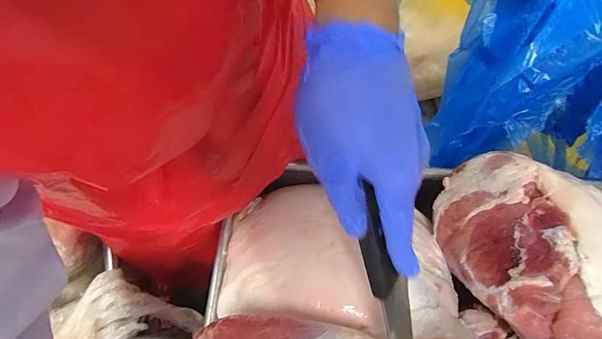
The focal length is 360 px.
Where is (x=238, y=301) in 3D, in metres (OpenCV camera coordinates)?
(-0.077, 0.166, 0.450)

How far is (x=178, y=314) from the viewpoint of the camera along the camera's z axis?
557 mm

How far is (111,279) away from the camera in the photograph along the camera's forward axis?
0.508 m

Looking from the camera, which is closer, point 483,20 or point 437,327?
point 437,327

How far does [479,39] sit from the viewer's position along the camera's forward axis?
2.167 ft

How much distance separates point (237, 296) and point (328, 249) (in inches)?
5.09

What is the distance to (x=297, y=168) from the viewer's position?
576 mm

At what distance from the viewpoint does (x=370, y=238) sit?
24.8cm

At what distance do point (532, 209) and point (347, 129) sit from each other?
0.302 meters

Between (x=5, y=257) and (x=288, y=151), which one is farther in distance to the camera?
(x=288, y=151)

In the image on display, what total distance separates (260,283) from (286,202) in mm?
126

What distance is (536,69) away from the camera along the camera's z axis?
0.538 m

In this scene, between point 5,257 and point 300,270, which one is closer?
point 5,257

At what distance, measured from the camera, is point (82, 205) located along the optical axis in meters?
0.344

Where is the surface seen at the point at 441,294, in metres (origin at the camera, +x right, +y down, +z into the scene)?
(0.176, 0.155, 0.428)

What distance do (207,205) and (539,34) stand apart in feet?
1.790

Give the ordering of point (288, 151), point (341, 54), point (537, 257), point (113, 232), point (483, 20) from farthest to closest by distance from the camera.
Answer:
point (483, 20) → point (288, 151) → point (113, 232) → point (537, 257) → point (341, 54)

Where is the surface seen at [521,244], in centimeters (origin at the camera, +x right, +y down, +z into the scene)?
(24.0, 8.1, 36.8)

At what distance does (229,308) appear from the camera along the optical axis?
45.6cm

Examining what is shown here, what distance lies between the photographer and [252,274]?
1.487 feet

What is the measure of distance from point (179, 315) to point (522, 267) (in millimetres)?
479

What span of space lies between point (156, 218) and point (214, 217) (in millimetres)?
72

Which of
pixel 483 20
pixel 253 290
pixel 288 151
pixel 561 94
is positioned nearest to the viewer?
pixel 253 290
